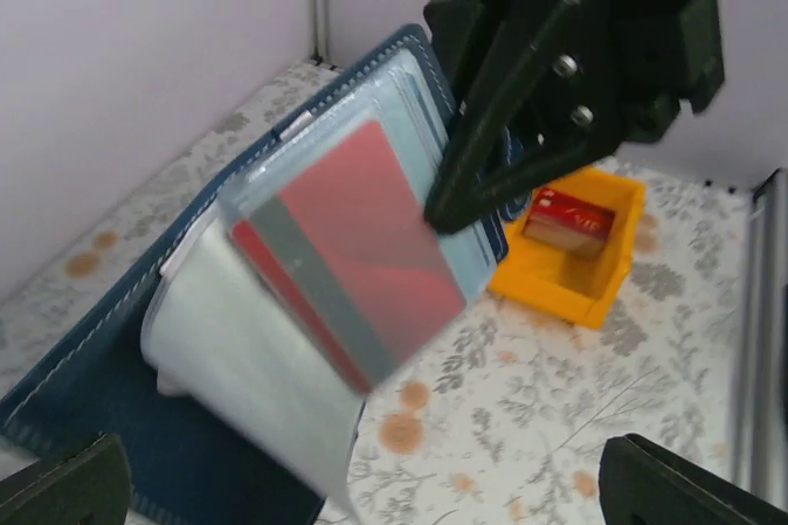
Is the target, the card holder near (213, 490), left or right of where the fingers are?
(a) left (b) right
a
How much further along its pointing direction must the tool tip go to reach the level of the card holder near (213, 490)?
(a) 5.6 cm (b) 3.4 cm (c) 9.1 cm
b
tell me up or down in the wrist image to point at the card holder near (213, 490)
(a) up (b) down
b
